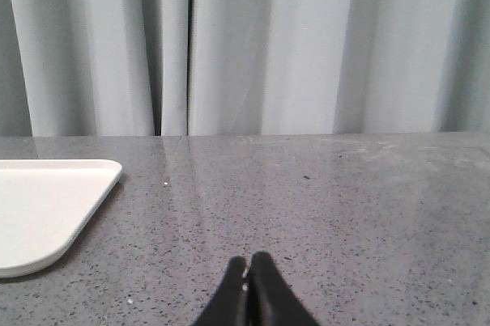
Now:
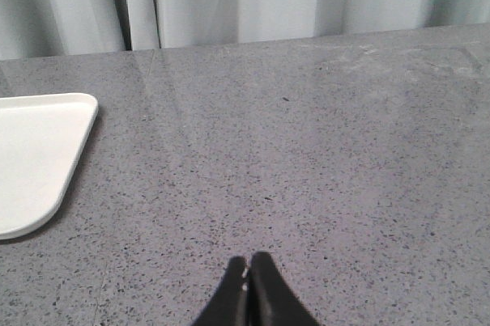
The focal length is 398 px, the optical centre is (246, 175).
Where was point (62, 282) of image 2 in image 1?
[54, 324]
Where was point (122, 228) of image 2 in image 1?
[129, 276]
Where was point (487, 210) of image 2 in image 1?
out of view
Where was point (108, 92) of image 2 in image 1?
[133, 164]
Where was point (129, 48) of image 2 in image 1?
[158, 134]
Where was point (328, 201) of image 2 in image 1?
[354, 264]
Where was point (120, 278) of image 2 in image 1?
[119, 324]
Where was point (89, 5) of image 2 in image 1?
[128, 93]
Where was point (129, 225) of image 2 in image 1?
[136, 274]
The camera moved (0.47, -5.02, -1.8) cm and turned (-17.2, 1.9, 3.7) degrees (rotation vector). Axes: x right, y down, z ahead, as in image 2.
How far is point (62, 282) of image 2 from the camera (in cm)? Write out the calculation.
In image 1: (54, 324)
Lens distortion: small
Corrected for the turn = (54, 324) rotated by (17.2, -1.9, -3.7) degrees = (57, 211)
Parallax in y = 211 - 282 = -71 px
Pixels from centre = 211 - 175 = 36 px
Depth = (focal length * move down - pixels from centre * move ahead) / parallax = (398 * (-5.02) - 36 * (-1.8)) / (-71) = (-1997.96 - (-64.8)) / (-71) = -1933.16 / (-71) = 27.2 cm
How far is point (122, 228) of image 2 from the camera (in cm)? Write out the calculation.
In image 1: (129, 276)
Lens distortion: small
Corrected for the turn = (129, 276) rotated by (17.2, -1.9, -3.7) degrees = (121, 162)
Parallax in y = 162 - 228 = -66 px
Pixels from centre = 162 - 175 = -13 px
Depth = (focal length * move down - pixels from centre * move ahead) / parallax = (398 * (-5.02) - (-13) * (-1.8)) / (-66) = (-1997.96 - 23.4) / (-66) = -2021.36 / (-66) = 30.6 cm
